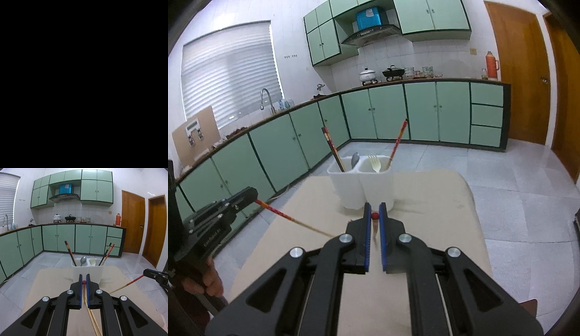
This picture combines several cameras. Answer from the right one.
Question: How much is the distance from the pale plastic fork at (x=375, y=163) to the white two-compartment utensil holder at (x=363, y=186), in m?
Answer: My estimate is 0.067 m.

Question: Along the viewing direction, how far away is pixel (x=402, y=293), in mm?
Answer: Estimated at 209 mm.

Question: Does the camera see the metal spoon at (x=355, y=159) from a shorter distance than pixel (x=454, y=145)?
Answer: Yes.

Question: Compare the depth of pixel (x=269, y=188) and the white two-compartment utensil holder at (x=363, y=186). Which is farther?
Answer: Pixel (x=269, y=188) lies farther out.

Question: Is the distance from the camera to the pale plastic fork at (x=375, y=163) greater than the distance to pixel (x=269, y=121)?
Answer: No.

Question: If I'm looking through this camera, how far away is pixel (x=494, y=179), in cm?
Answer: Roughly 105.4 cm.

